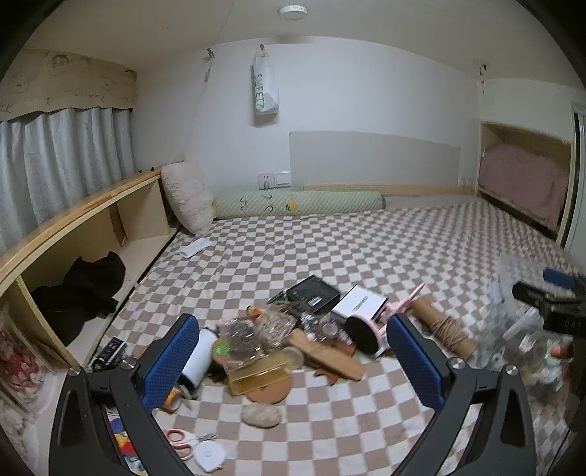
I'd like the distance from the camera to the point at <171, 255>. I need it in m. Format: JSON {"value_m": 0.768}
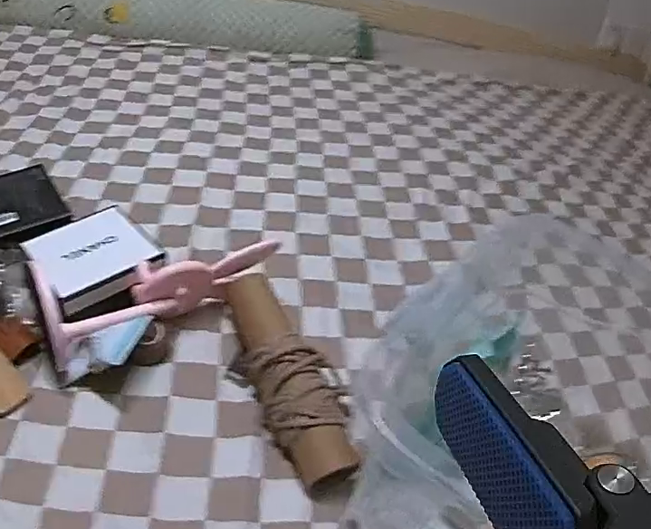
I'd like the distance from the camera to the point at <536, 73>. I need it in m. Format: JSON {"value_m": 1.223}
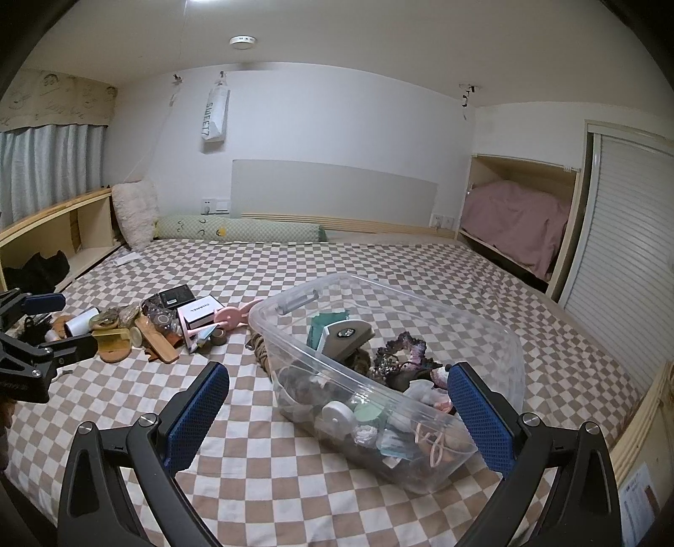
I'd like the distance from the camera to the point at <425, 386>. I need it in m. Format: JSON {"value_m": 0.322}
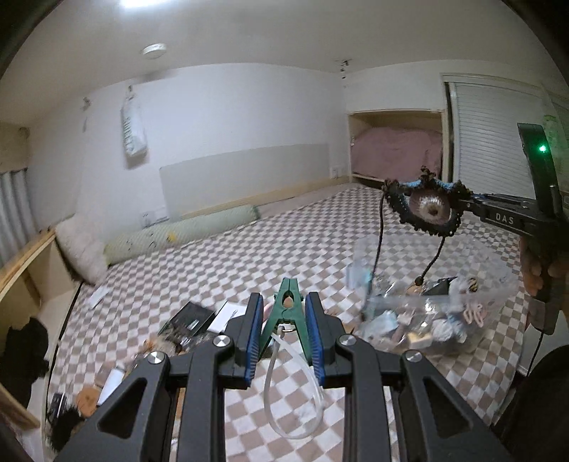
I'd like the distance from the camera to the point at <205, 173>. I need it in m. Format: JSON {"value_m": 1.146}
